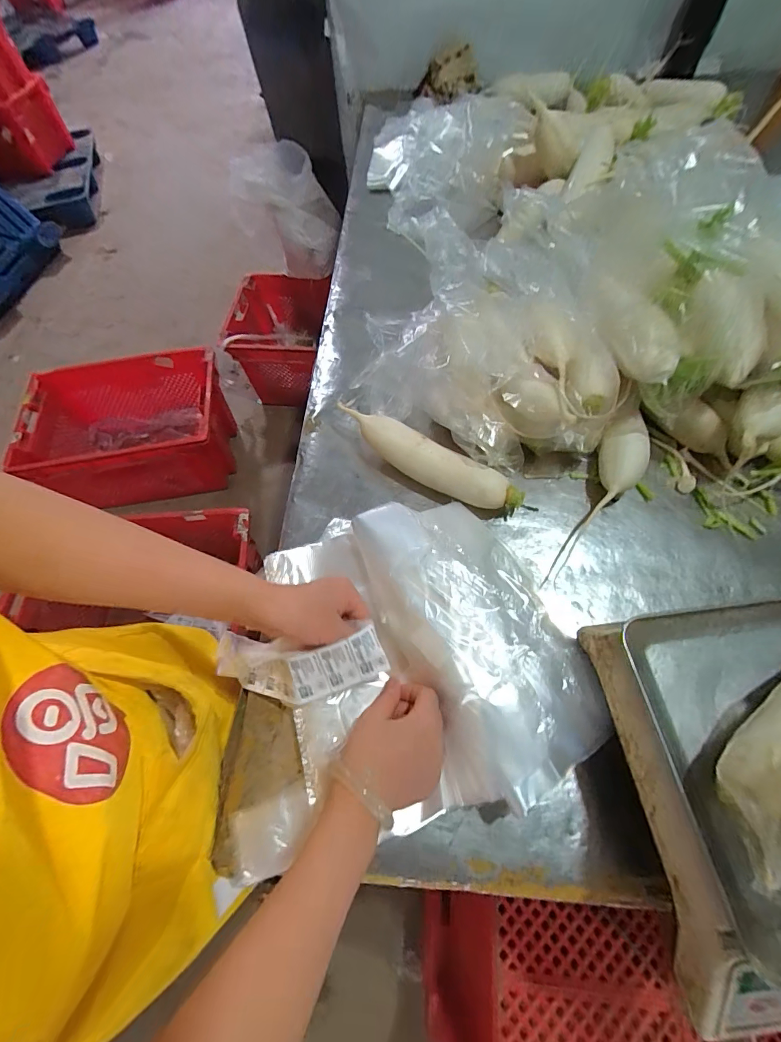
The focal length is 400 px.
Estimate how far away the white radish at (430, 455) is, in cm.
55.3
